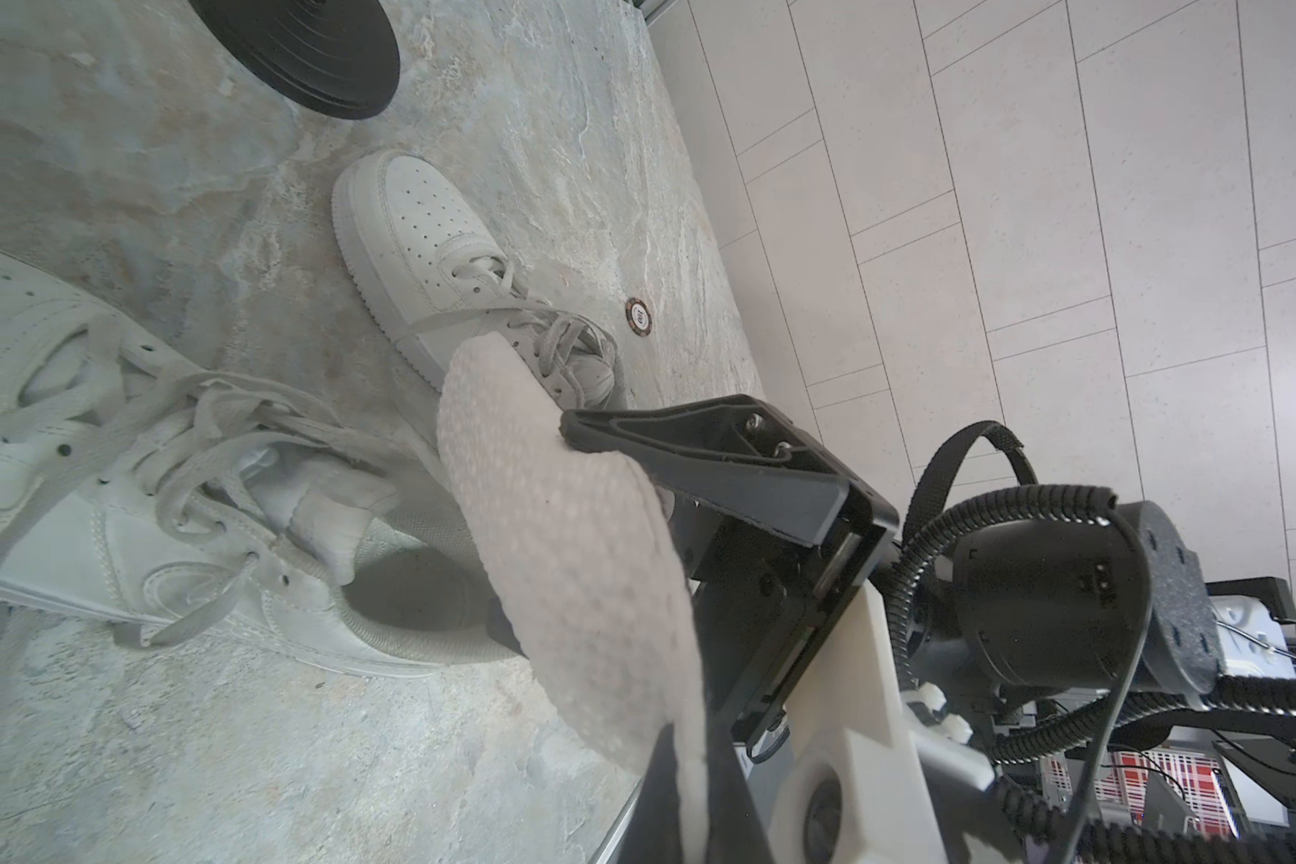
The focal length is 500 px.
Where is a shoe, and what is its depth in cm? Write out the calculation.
Pixel: (433, 273)
Opposite edges: (406, 359), (506, 255)
Apparent size = sqrt((506 - 406)**2 + (359 - 255)**2) = 144 px
Physical size ~ 8.8 cm
Distance from the camera = focal length * physical size / apparent size = 500 * 8.8 / 144 = 30.6 cm
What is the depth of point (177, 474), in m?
0.168
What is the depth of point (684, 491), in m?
0.131
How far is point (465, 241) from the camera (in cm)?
30.7
